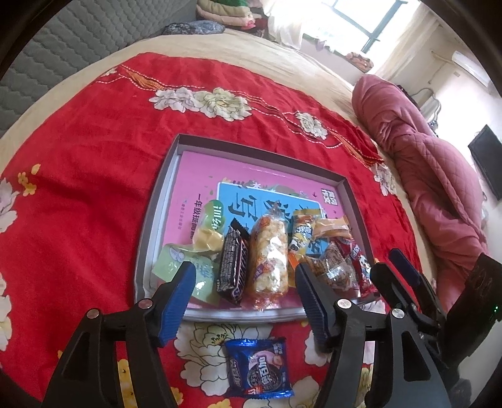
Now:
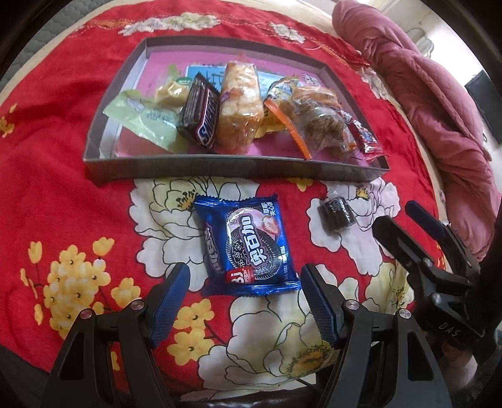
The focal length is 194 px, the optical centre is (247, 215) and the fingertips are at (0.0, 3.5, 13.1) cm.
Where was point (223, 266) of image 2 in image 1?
[243, 386]
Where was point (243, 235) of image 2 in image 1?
[259, 368]
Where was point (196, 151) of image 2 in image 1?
[229, 303]
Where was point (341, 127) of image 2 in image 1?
[346, 279]
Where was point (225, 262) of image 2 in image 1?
[245, 384]
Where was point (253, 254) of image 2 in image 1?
[264, 378]
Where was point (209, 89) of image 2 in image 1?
[242, 240]
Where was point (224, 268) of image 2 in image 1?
[244, 387]
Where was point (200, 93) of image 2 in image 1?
[234, 249]
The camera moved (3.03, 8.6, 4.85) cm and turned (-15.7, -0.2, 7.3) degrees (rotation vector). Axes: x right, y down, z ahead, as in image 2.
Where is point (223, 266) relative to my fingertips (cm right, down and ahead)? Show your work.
In image 1: (243, 386)
Lens distortion: too large to triangulate
Depth by eye: about 11.8 cm
Right of the camera = (x - centre x) * depth / focal length = (223 - 247) * 11.8 / 194 = -1.5 cm
Down from the camera = (y - centre y) * depth / focal length = (266 - 215) * 11.8 / 194 = 3.1 cm
Offset = (right, down, depth) - fingertips = (-1.5, 3.1, 11.8) - (0.0, 3.5, 13.1) = (-1.5, -0.4, -1.3) cm
Would the fingertips close on that exact spot? yes
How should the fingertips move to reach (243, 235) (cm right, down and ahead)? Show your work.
In image 1: (259, 368)
Lens distortion: too large to triangulate
Depth by eye: about 12.8 cm
Right of the camera = (x - centre x) * depth / focal length = (243 - 247) * 12.8 / 194 = -0.3 cm
Down from the camera = (y - centre y) * depth / focal length = (235 - 215) * 12.8 / 194 = 1.3 cm
Offset = (right, down, depth) - fingertips = (-0.3, 1.3, 12.8) - (0.0, 3.5, 13.1) = (-0.3, -2.2, -0.3) cm
Would the fingertips close on that exact spot? no
